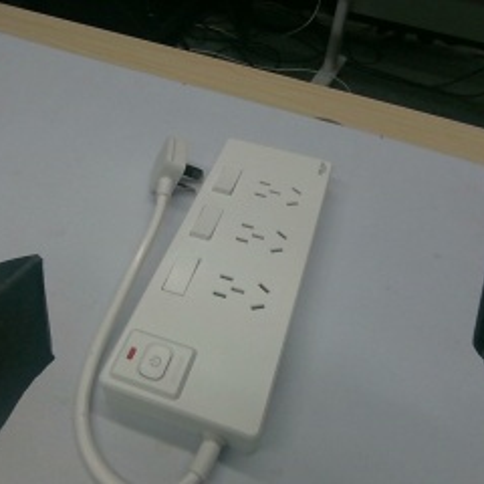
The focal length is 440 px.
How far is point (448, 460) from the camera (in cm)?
22.7
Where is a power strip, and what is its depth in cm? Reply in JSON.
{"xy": [188, 374], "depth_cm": 22.6}
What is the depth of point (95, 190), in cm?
34.4
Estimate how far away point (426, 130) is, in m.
0.445
